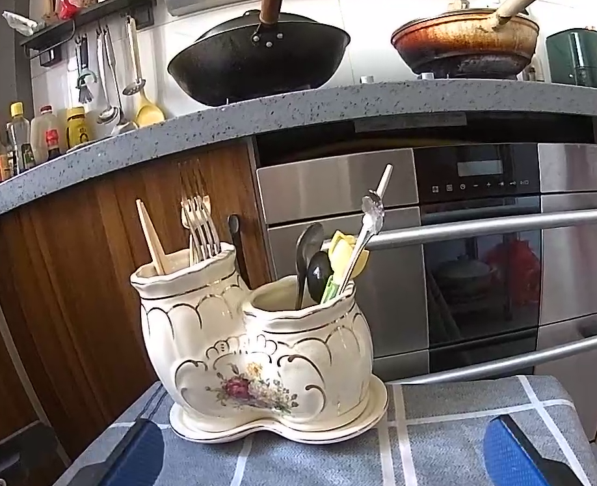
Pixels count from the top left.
Can you tell how far the spot at pixel 306,358 is from the camera?
Approx. 24.7 centimeters.

Depth of the spot at pixel 298,58 from the viewer?
Approx. 65.1 centimeters.

Measure how far the spot at pixel 180,419 and the spot at pixel 504,156 are from each other.
Approx. 50.7 centimeters.

What distance is the spot at pixel 434,105 from the camera at?
Approx. 45.3 centimeters.

From where this photo was taken, how far away is the spot at pixel 504,156?
Approx. 49.3 centimeters.

Is the distance from the camera to the spot at pixel 78,75 smaller than the distance from the camera to the spot at pixel 180,419? Write 1 for yes and 0 for no.
0

